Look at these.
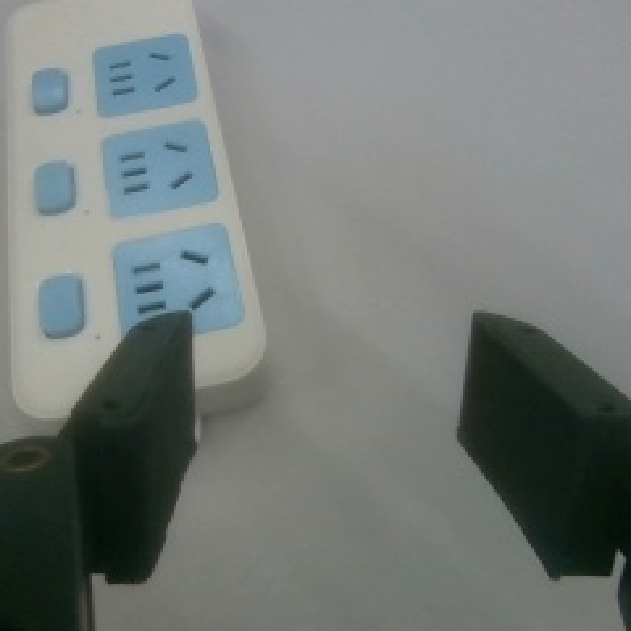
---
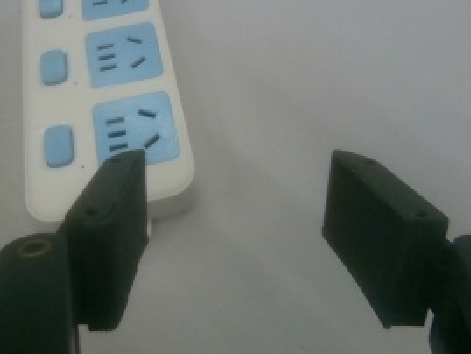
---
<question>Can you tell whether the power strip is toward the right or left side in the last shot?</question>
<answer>left</answer>
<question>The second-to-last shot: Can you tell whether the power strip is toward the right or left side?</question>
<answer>left</answer>
